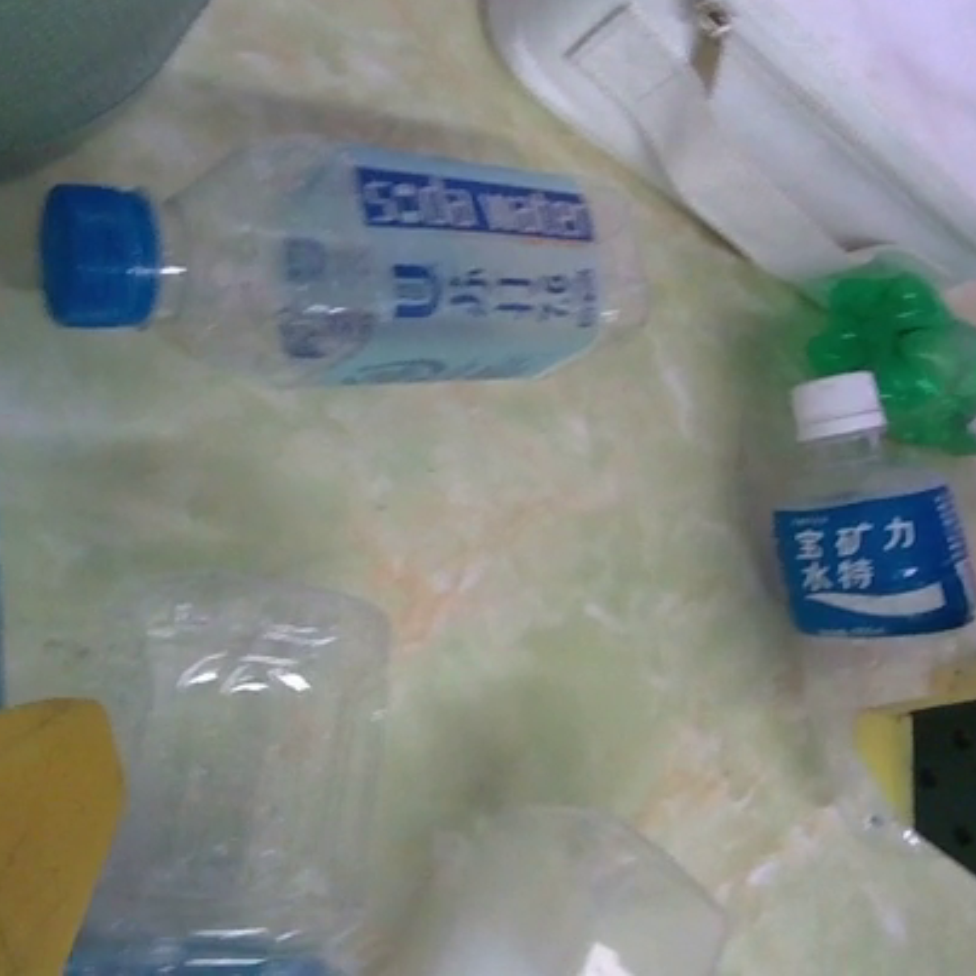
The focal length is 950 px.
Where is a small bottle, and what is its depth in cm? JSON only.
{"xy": [320, 262], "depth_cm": 22.5}
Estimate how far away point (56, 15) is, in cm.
17.9
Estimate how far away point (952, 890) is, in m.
0.389
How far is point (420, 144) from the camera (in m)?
0.326
